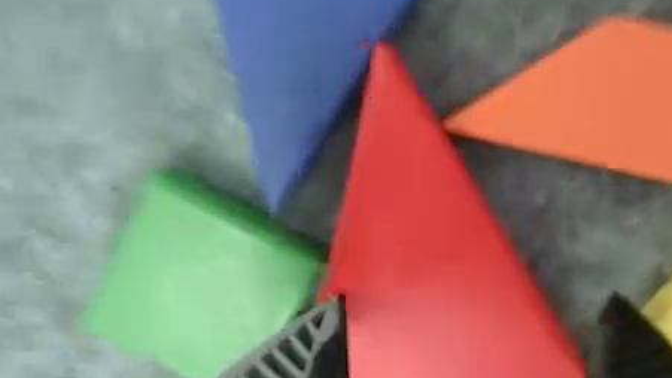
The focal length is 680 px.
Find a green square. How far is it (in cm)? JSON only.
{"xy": [195, 276], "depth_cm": 12.0}
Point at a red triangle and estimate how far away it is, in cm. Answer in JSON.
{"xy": [440, 292], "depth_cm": 11.8}
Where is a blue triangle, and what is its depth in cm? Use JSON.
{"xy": [315, 3], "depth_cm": 10.7}
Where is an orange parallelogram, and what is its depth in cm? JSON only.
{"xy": [663, 98], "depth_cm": 10.8}
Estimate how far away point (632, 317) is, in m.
0.111
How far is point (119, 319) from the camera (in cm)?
12.3
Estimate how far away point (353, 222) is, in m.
0.116
